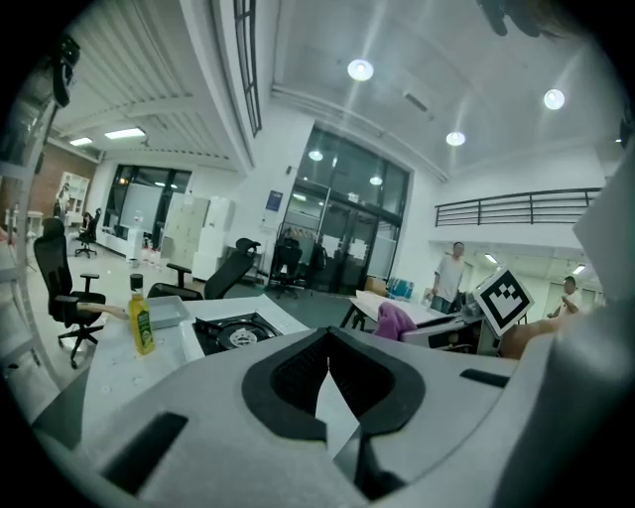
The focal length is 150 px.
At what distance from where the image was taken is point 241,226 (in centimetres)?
300.4

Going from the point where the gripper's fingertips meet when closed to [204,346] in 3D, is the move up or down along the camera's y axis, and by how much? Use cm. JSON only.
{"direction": "down", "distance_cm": 15.2}

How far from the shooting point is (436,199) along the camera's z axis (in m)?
4.64

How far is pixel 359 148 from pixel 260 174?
3059 mm

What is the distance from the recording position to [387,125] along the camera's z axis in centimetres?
315.7

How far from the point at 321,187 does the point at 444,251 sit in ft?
16.89

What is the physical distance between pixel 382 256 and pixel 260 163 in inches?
164.66

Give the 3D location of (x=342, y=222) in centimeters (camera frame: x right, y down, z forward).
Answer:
(50.9, -85.8, 395.4)

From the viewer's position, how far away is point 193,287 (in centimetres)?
219.8

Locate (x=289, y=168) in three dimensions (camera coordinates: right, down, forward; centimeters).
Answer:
(-81.0, -203.1, 319.0)

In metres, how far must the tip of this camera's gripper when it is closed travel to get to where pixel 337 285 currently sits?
4.01

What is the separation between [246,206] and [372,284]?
3645 mm

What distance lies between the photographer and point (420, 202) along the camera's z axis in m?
4.42

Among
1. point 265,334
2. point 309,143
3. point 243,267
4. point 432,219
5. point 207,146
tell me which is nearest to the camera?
point 265,334

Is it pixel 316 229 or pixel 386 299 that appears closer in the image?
pixel 386 299

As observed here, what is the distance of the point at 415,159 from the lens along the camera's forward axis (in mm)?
4008

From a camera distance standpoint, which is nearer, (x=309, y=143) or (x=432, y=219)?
(x=309, y=143)

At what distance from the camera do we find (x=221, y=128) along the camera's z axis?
140.4cm

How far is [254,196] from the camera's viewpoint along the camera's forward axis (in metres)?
3.04

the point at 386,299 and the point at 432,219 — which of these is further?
the point at 432,219

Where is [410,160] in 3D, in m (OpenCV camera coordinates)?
(2.911, -3.193, 4.168)

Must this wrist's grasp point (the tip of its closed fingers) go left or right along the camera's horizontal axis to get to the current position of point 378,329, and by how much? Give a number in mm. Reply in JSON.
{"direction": "right", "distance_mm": 78}

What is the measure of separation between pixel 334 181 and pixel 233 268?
354.4 cm

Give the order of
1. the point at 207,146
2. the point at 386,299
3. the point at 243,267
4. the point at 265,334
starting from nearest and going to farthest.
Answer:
the point at 265,334 → the point at 243,267 → the point at 386,299 → the point at 207,146

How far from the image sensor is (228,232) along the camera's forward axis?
2910mm

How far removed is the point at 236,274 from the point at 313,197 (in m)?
3.02

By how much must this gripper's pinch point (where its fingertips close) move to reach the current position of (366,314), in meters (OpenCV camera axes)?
(0.322, 0.405, 0.982)
